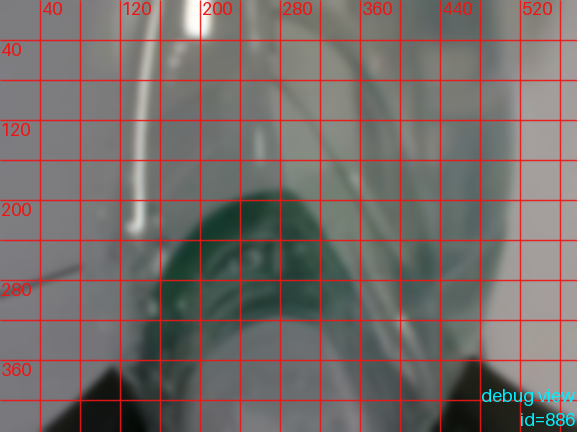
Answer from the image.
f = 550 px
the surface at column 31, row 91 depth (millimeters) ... 322
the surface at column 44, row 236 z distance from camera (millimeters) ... 349
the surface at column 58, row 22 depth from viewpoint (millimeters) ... 319
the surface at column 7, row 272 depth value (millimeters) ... 346
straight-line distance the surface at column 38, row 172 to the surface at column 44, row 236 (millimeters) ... 41
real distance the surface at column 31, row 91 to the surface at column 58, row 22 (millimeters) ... 43
